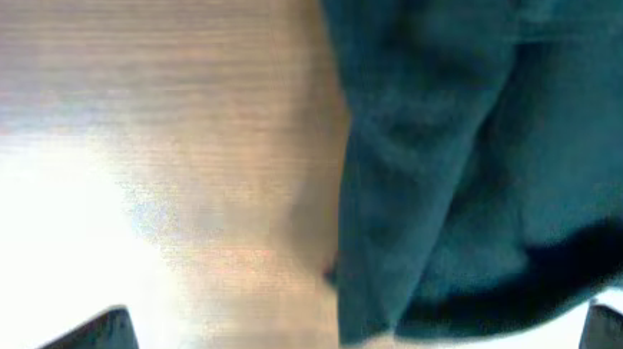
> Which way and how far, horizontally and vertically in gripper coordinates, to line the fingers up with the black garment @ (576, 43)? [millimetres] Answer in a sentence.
The in-plane displacement from the gripper axis to the black garment @ (576, 43) amounts to 72 mm to the right and 41 mm up.
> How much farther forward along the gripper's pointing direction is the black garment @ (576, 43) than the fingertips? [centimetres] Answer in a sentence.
In the pointing direction, the distance still to close between the jaws and the black garment @ (576, 43) is 8.5 cm.
